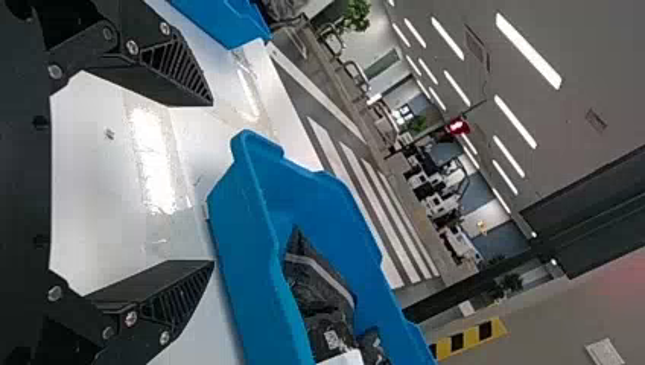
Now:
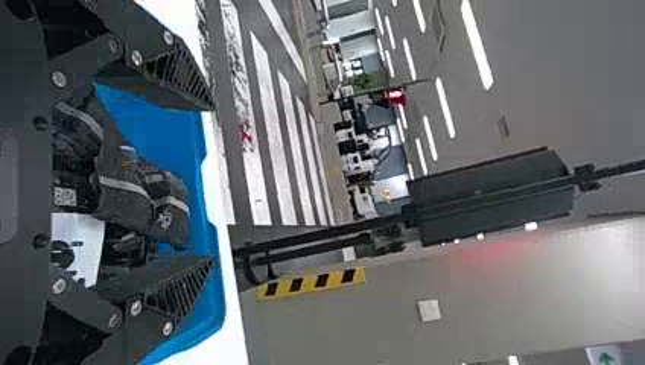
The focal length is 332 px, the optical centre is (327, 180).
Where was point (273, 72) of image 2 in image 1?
[336, 145]
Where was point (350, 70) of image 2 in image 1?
[400, 118]
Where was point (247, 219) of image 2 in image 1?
hidden
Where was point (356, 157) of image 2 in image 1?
[436, 198]
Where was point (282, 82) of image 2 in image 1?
[346, 151]
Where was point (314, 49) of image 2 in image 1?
[363, 111]
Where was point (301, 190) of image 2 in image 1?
[395, 246]
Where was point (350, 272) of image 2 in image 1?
[486, 326]
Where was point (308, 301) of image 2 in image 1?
out of view
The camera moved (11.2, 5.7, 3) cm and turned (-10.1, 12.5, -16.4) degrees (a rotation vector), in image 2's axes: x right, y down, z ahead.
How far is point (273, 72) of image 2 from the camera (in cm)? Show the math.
Match in image 1: (336, 145)
Lens distortion: small
With the camera's turn undone = (336, 145) rotated by (10.1, -12.5, 16.4) degrees = (281, 77)
Shift in x = 281 - 273 = 8 px, too small to triangulate
Depth by eye ~ 433.8 cm
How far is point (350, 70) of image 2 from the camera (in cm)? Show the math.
Match in image 1: (400, 118)
Lens distortion: small
With the camera's turn undone = (400, 118) rotated by (10.1, -12.5, 16.4) degrees = (352, 72)
Shift in x = 352 - 350 = 2 px, too small to triangulate
Depth by eye ~ 780.0 cm
